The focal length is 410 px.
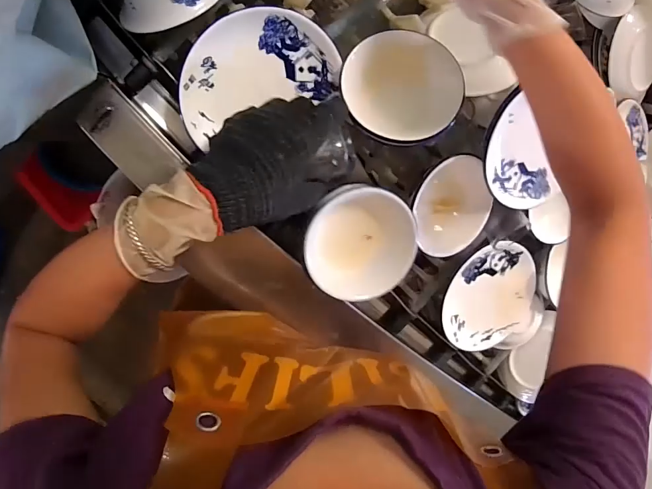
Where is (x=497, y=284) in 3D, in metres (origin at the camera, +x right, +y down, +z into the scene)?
(0.227, 0.059, 0.511)

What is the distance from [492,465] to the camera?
0.667 feet

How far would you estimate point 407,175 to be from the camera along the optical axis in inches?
17.45

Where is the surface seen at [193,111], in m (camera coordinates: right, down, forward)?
(-0.120, -0.114, 0.336)

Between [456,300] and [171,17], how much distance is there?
0.447 metres

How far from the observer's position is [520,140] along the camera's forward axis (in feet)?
1.325

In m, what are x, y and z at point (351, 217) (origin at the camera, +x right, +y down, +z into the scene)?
(0.026, -0.027, 0.414)

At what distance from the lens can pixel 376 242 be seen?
414 mm

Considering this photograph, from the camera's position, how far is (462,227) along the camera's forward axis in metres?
0.466

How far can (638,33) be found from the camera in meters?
0.383

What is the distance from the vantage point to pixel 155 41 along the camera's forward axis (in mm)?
344

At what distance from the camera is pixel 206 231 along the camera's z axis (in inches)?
10.95

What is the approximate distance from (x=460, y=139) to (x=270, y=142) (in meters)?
0.239

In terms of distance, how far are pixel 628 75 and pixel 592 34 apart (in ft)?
0.256

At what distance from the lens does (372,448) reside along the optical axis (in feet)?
0.662
